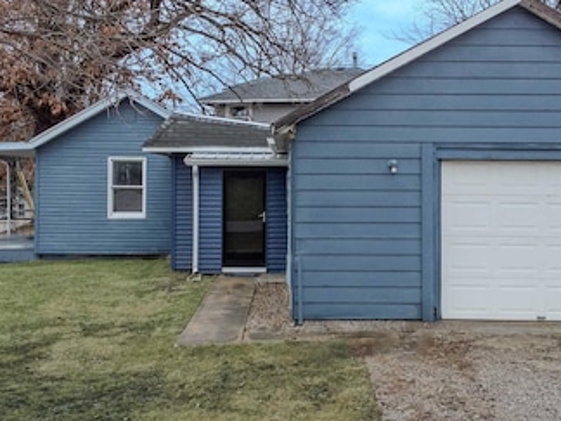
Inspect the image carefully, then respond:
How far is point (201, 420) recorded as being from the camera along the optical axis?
511cm

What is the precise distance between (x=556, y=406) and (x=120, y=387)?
3.60m

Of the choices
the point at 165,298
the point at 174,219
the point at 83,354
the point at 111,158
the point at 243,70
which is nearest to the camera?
the point at 243,70

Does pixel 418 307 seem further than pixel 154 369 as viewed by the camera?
Yes

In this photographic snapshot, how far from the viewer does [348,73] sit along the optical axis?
22199 mm

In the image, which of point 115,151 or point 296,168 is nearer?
point 296,168

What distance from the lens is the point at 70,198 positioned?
52.4 feet

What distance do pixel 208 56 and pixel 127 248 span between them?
423 inches

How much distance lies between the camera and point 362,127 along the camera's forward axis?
8290 millimetres

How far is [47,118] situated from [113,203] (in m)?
7.53

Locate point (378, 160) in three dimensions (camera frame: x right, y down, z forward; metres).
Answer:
(1.19, -0.61, 8.30)

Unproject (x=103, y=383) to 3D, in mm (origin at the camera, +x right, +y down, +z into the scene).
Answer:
(-1570, 1534, 6184)

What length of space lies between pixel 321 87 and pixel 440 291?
1350cm

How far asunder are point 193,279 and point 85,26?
8.19m

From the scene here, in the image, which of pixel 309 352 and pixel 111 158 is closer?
pixel 309 352

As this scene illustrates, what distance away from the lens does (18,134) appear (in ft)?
87.8

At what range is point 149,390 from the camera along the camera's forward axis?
19.4 feet

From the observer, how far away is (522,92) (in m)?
8.16

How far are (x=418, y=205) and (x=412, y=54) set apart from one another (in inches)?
71.2

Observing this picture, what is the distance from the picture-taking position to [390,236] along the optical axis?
327 inches

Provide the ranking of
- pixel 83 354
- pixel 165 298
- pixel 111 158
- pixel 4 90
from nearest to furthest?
pixel 83 354
pixel 165 298
pixel 111 158
pixel 4 90

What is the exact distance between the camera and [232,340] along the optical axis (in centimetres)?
763

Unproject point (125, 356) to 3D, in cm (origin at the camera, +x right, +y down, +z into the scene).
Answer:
(-159, 149, 716)
